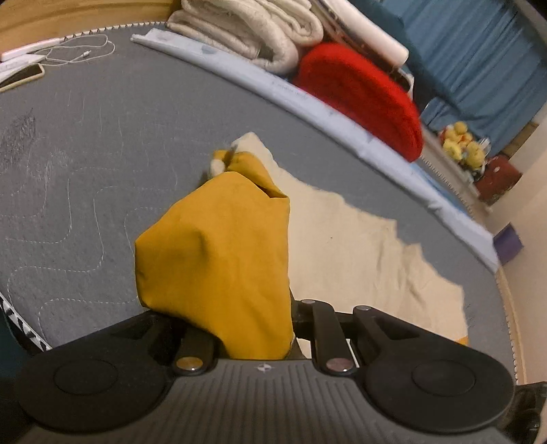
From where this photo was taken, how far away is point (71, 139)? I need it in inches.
Roughly 11.7in
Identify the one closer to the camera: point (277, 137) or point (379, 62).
Point (277, 137)
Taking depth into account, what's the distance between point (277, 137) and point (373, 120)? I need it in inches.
Roughly 20.0in
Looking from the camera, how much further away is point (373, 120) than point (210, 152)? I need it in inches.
Roughly 17.7in
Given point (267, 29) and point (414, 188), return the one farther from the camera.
Point (414, 188)
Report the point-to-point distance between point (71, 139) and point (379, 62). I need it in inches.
Roughly 39.7in
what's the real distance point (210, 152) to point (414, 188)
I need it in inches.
Roughly 27.8in
